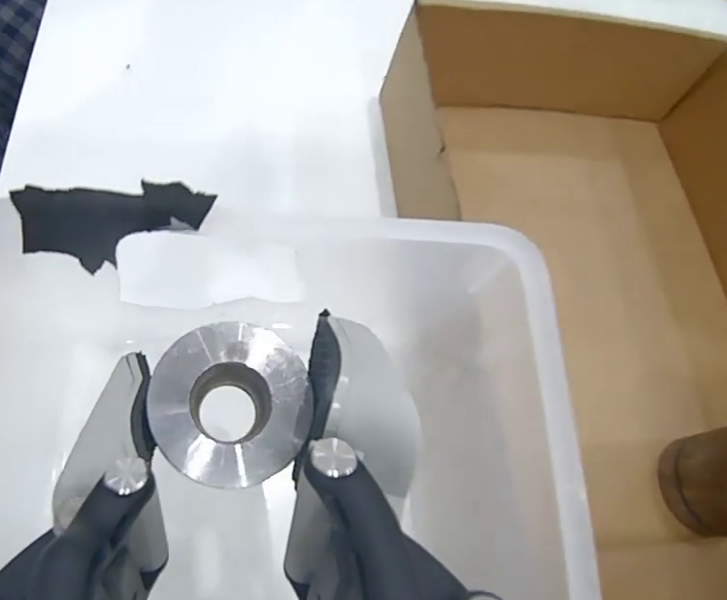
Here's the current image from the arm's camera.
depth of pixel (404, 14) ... 38 cm.
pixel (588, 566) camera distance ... 13 cm.
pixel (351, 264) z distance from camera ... 18 cm.
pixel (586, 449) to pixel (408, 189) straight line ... 17 cm.
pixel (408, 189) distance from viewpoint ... 28 cm.
